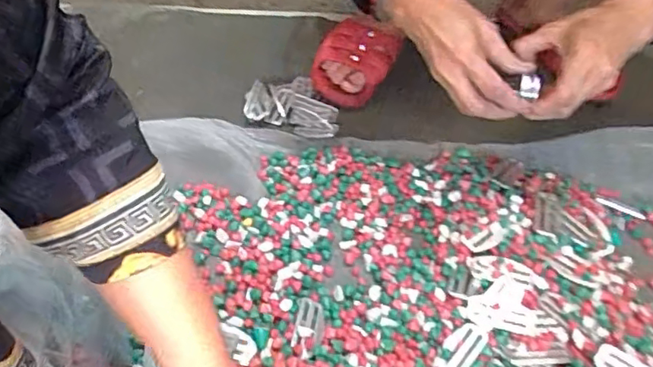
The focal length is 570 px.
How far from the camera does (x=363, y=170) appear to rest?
66.0cm

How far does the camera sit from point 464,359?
53.9 centimetres

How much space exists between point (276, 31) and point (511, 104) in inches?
16.79

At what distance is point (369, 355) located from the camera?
20.53 inches

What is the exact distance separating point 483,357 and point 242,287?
233mm

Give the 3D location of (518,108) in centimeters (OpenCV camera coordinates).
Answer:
(16.9, -6.7, 51.8)

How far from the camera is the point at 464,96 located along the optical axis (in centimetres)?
52.3

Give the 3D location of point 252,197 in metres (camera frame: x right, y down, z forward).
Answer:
(-0.081, 0.015, 0.610)

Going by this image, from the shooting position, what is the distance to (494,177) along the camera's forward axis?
0.660 meters

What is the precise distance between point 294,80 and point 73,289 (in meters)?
0.400

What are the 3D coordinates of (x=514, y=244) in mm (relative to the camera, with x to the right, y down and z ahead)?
(192, 62, 605)

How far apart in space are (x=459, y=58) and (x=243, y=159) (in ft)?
0.879

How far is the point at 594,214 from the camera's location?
649 mm

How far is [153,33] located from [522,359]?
0.634 meters

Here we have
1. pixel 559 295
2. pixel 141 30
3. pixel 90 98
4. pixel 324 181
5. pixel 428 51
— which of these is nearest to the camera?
pixel 90 98

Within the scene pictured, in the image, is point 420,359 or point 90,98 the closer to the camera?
point 90,98

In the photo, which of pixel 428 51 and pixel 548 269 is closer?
pixel 428 51

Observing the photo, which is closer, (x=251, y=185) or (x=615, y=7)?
(x=615, y=7)

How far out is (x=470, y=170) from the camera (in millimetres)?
674

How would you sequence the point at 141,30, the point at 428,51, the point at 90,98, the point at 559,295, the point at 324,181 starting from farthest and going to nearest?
the point at 141,30
the point at 324,181
the point at 559,295
the point at 428,51
the point at 90,98

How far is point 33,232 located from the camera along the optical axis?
1.061ft

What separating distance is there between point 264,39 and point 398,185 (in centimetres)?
33.0

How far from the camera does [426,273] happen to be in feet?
1.961
